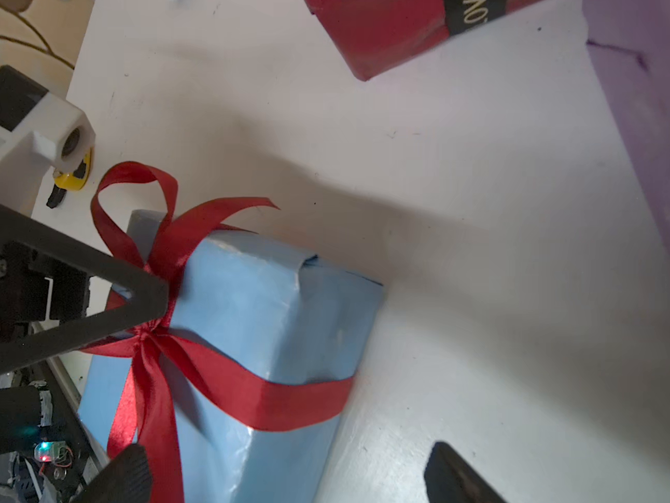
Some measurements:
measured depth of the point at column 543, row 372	16 cm
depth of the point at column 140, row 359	15 cm
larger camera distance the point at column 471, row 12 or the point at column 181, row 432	The point at column 471, row 12
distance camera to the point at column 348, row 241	21 cm
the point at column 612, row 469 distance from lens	15 cm
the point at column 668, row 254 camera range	15 cm
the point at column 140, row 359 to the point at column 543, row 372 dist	18 cm
